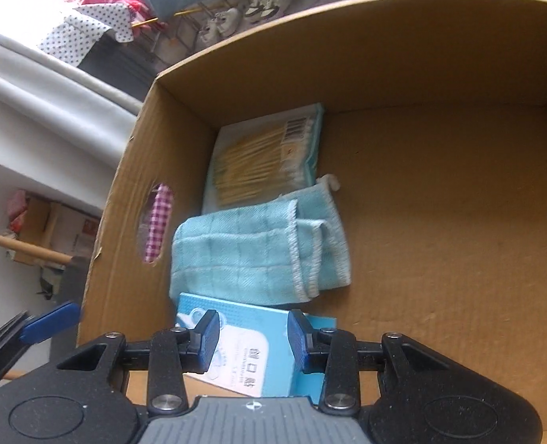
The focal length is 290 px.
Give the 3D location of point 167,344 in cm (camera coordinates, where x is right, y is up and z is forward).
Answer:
(-3.1, -3.6, 7.9)

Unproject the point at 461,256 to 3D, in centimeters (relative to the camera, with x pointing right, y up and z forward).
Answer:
(12.8, -2.0, 17.3)

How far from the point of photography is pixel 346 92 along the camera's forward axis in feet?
0.762

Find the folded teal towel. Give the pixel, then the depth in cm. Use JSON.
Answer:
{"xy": [256, 249], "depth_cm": 22.6}

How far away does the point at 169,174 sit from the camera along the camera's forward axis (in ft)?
0.894

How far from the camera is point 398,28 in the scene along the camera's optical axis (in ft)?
0.519

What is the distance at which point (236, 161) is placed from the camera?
287 mm

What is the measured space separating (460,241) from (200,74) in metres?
0.249

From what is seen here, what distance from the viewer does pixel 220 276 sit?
234 millimetres

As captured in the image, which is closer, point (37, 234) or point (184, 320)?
point (184, 320)

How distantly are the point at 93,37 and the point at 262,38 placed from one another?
120.4cm

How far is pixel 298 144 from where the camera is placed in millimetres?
249

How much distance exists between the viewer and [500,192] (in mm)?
169

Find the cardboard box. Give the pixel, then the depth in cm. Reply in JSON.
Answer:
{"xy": [455, 54], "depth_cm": 15.9}

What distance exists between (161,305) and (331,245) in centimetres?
16.7

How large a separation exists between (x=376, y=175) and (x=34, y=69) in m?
1.089

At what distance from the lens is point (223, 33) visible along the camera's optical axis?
1.341m

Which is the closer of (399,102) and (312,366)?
(312,366)

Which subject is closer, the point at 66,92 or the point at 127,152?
the point at 127,152
